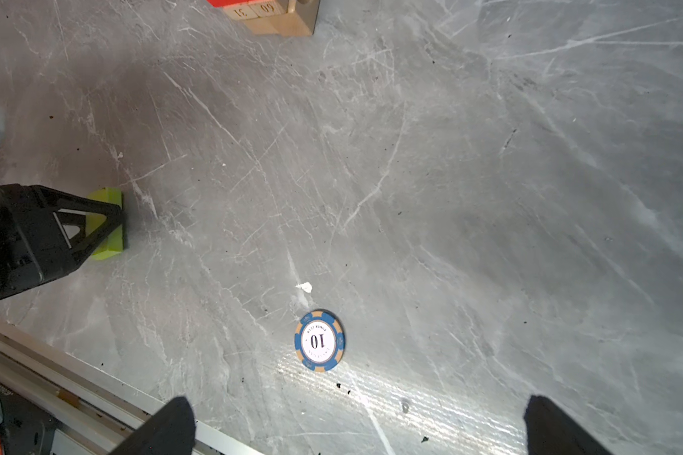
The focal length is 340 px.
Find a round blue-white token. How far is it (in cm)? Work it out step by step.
Location: (319, 340)
Endpoints: (294, 340), (346, 340)
Size in pixels = 346 - 294 = 52 px
Physical size ≈ 4.0 cm
Distance = focal length × physical size / size in pixels = 340 × 4.0 / 52 = 26.2 cm
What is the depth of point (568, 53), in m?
0.208
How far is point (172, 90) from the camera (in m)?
0.330
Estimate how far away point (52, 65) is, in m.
0.407
